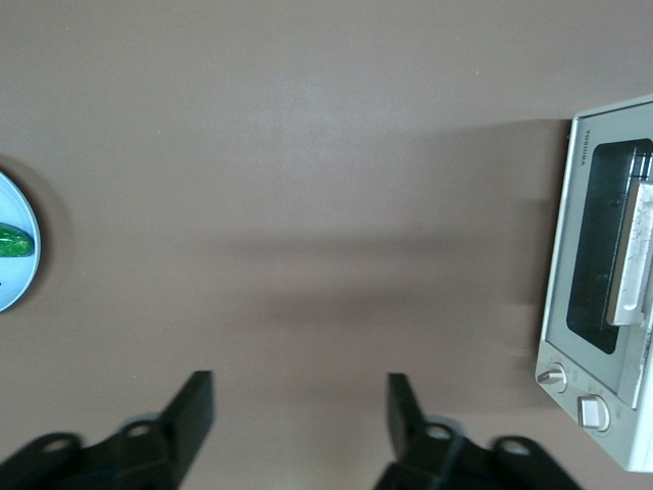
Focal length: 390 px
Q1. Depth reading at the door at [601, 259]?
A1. Roughly 445 millimetres.

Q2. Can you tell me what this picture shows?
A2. A plain greyish-brown surface with part of a light blue dish holding something green on the left, a pale toaster oven on the right, and two dark gripper fingers at the bottom.

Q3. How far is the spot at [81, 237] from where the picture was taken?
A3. 535 millimetres.

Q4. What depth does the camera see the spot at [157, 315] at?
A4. Roughly 556 millimetres.

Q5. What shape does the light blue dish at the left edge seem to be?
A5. Round, partly cut off

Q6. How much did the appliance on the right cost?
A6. Can't tell from the photo

